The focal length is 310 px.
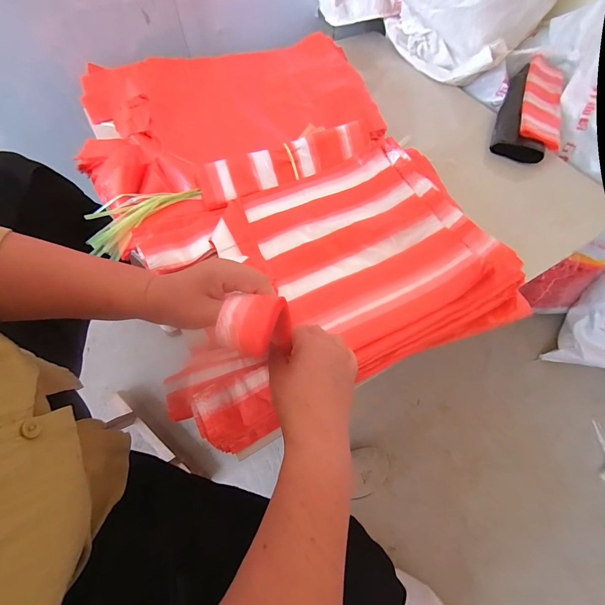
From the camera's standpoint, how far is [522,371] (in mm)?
820

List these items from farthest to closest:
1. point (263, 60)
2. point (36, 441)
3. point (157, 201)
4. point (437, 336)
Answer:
point (263, 60)
point (157, 201)
point (437, 336)
point (36, 441)

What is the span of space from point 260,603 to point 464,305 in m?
0.371

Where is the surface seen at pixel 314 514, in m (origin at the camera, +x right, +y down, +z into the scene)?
(0.009, 0.155, 0.224)

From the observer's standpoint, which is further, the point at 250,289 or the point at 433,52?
the point at 433,52

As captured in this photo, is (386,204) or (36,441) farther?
(386,204)

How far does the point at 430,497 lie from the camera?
2.359 feet

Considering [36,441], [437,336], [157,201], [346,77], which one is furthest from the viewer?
[346,77]

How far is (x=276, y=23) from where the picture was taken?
789mm

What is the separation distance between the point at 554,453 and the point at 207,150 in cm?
99.6

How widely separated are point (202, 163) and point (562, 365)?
39.71 inches

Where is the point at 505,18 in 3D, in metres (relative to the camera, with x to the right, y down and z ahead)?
(0.424, -0.592, 0.640)

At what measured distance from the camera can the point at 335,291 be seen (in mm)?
428

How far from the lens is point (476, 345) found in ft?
2.817

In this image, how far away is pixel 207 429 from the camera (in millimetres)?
340

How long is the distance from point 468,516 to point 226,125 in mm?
984

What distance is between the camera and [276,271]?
0.441 m

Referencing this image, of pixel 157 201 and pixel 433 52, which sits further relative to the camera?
pixel 433 52

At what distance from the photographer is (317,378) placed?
278 millimetres

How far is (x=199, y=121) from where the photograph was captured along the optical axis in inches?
22.86

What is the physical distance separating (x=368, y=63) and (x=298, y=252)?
716 mm

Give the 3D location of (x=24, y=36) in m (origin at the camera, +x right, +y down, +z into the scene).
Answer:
(-0.555, -0.532, 0.612)

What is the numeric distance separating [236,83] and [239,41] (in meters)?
0.264
